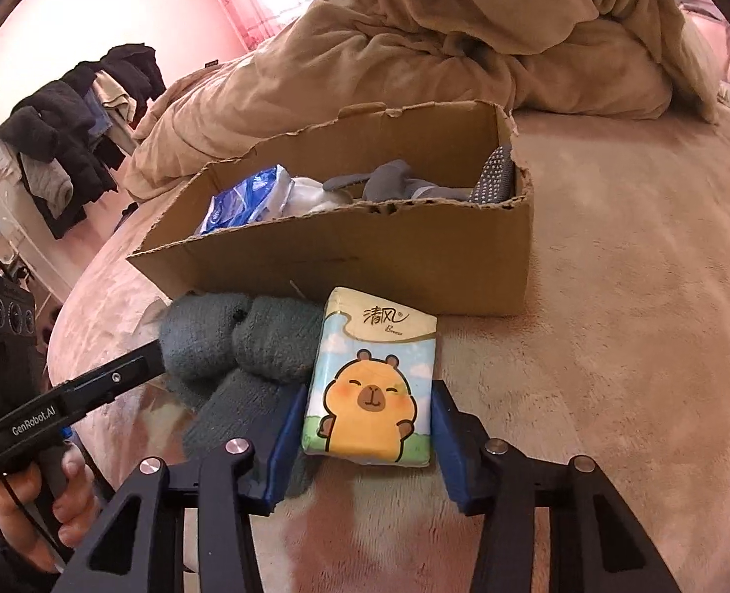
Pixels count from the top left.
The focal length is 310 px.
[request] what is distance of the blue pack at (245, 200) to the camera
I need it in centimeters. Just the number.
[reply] 17.1
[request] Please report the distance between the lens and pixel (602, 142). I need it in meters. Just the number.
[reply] 0.210
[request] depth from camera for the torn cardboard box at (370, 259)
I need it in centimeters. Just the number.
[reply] 12.3
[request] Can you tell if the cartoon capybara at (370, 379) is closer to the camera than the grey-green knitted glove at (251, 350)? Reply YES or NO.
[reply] YES.
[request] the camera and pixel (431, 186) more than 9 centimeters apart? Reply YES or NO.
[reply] YES.
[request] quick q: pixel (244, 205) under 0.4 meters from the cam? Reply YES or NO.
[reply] YES.
